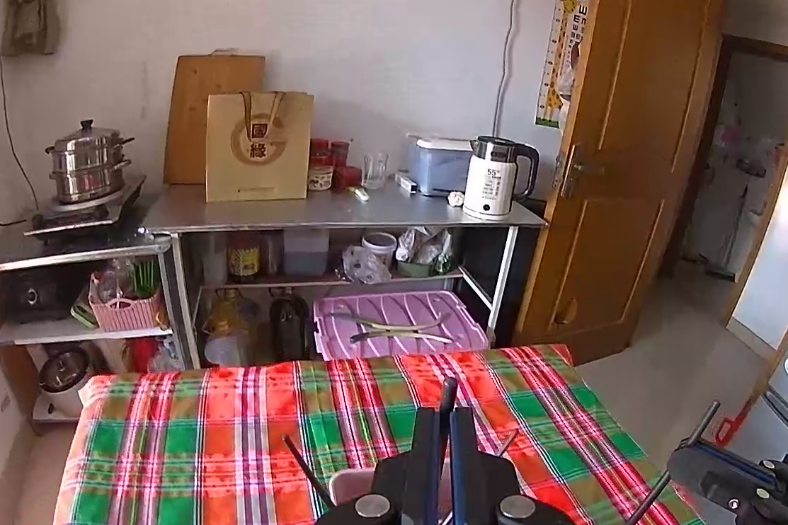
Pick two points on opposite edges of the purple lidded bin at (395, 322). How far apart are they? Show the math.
Physical span: about 53.8 cm
Edge pixels: (316, 328), (473, 319)
Span in the image = sqrt((473 - 316)^2 + (328 - 319)^2) = 157 px
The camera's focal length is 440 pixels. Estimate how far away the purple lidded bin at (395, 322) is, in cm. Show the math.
Depth = focal length * physical span / span in the image = 440 * 53.8 / 157 = 150.8 cm
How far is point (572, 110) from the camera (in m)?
1.219
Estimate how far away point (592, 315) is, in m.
1.809
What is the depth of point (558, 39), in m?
1.499
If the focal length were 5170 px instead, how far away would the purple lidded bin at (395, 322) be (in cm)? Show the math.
Depth = focal length * physical span / span in the image = 5170 * 53.8 / 157 = 1771.6 cm
